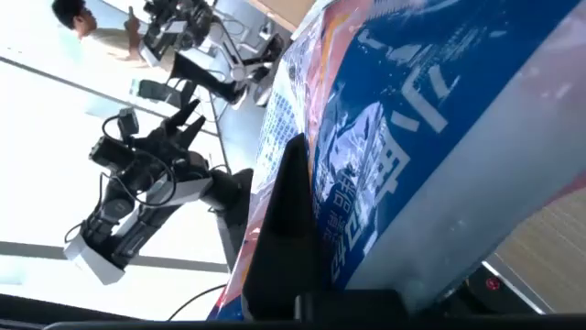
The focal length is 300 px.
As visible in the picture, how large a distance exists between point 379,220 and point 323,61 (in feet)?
0.16

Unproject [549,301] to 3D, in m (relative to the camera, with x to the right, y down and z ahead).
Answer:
(0.279, 0.151, 0.318)

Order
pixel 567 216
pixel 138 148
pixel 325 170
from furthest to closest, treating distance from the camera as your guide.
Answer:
pixel 138 148, pixel 567 216, pixel 325 170

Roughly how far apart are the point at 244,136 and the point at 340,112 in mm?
2866

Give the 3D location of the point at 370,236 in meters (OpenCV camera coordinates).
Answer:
(0.017, 0.016, 0.064)

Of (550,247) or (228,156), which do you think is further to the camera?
(228,156)

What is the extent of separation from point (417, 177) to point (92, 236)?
0.70 meters

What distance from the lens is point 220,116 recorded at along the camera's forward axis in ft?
11.65

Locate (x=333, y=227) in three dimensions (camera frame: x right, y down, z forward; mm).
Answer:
(11, 17, 77)

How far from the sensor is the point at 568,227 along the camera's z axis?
12.68 inches

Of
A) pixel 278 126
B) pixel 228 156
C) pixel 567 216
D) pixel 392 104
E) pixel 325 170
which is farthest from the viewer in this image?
pixel 228 156

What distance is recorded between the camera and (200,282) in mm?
1594

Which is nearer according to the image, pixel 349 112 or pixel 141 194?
pixel 349 112

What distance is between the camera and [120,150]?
1.738 ft

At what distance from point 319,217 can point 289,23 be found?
97.4cm

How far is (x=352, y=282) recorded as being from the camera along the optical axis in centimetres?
7.0

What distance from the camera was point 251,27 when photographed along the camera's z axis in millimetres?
3023

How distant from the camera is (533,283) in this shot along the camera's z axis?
33.3 centimetres

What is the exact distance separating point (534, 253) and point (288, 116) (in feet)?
1.22

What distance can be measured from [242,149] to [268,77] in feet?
2.85

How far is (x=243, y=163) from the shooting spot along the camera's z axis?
2.74 metres

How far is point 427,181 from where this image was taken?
0.05 meters

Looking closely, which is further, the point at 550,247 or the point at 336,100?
the point at 550,247
